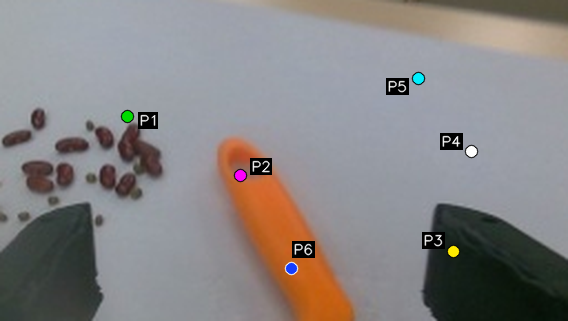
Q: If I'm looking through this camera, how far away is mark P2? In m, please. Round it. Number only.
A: 0.23
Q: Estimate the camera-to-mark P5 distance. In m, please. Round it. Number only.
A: 0.31
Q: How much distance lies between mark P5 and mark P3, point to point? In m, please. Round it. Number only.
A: 0.24
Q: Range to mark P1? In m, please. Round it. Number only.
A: 0.27
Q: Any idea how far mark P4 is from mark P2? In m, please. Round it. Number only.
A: 0.12
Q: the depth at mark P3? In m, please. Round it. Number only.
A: 0.09
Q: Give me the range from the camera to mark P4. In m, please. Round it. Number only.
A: 0.26
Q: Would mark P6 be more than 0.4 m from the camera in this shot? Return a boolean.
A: False
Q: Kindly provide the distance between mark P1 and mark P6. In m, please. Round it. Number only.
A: 0.14
